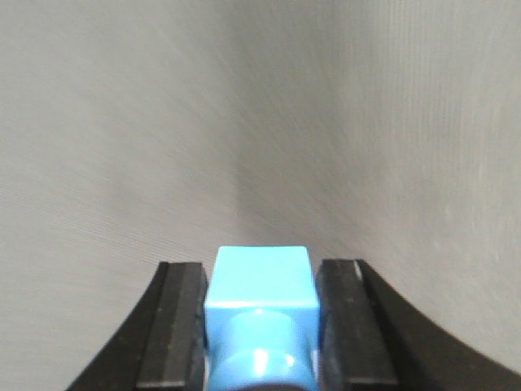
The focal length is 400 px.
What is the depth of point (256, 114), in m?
0.204
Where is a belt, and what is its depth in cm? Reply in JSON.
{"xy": [366, 122], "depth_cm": 19.8}
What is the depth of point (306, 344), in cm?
8.9
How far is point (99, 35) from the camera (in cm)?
21.1
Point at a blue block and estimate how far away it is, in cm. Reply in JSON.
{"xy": [260, 283], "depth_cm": 9.7}
